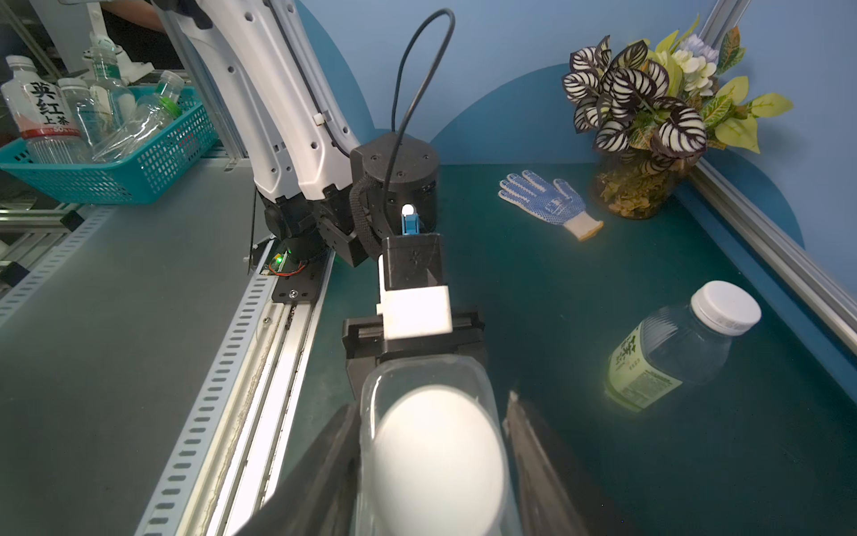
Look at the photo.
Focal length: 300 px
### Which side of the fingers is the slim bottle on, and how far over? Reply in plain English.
For the fingers to line up with the slim bottle, the hand should shift 22.3cm right.

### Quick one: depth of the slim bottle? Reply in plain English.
From where the picture was taken, the slim bottle is about 28.4cm away.

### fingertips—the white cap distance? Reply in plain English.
The white cap is located 28.6cm from the end effector's fingertips.

